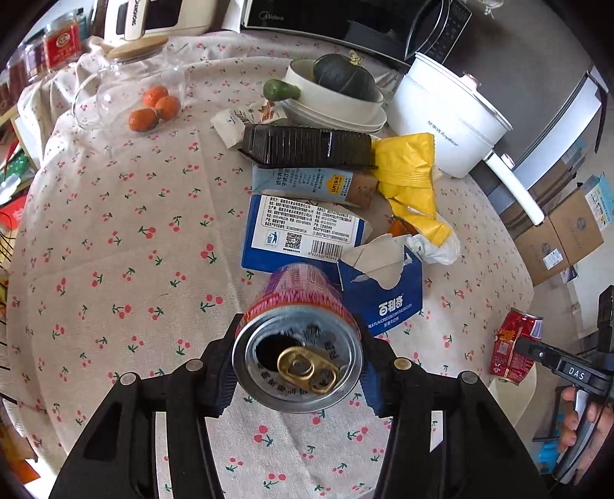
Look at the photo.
Question: Depth estimate for pixel (133, 125), please. Use millimeters. Roughly is fine. Leave out the unit.
Answer: 215

Question: Depth-wise, how much farther is pixel (464, 313) than pixel (355, 374)? Use millimeters. Roughly is fine. Leave out the unit.
Answer: 147

Question: Pixel (373, 215) is how far from the camera? Use millimeters. Roughly is fine. Leave out the unit.
Answer: 260

Question: I want to know how far pixel (473, 282) is from the camera. Use millimeters. Roughly is fine. Leave out the unit.
Answer: 259

Question: What's the camera's distance to pixel (297, 342)? Use millimeters. Roughly is fine. Leave out the unit.
Answer: 82

